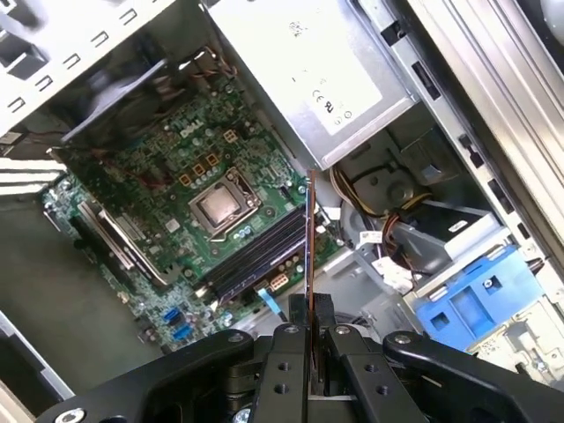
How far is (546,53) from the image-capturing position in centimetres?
37.9

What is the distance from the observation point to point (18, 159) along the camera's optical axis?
0.283m

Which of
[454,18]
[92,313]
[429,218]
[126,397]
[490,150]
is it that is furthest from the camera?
[454,18]

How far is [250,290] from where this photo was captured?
39.1 centimetres

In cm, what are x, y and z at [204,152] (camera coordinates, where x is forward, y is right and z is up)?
(37.6, -8.5, 6.7)

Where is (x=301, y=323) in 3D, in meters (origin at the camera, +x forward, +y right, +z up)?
(0.134, 0.007, -0.042)

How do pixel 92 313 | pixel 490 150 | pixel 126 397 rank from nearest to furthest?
1. pixel 126 397
2. pixel 490 150
3. pixel 92 313

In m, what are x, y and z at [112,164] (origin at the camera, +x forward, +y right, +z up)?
(0.376, -0.185, 0.055)

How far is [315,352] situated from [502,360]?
0.197m

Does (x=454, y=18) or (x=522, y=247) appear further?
(x=454, y=18)

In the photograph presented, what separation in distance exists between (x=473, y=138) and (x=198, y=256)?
29.0 centimetres

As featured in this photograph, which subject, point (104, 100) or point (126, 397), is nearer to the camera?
point (126, 397)

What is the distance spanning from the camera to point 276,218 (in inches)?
15.17

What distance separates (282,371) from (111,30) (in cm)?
22.0

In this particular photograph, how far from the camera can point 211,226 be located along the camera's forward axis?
381 millimetres

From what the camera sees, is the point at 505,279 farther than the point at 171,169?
No

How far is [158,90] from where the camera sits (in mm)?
265

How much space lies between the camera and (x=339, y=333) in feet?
0.390

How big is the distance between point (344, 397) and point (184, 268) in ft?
1.079

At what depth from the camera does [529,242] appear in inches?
9.36

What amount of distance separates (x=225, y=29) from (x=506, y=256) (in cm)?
24.2

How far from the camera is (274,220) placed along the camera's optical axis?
1.254ft

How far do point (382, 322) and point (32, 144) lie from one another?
357 mm
